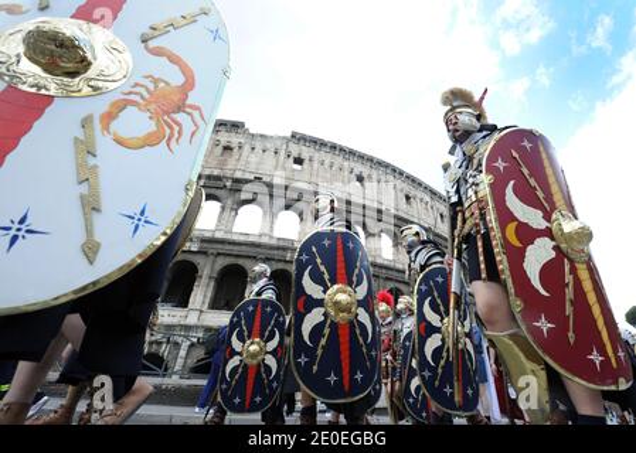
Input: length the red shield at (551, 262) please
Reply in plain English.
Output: Somewhere around 0.97 metres.
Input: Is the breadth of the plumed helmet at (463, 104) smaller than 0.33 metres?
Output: yes
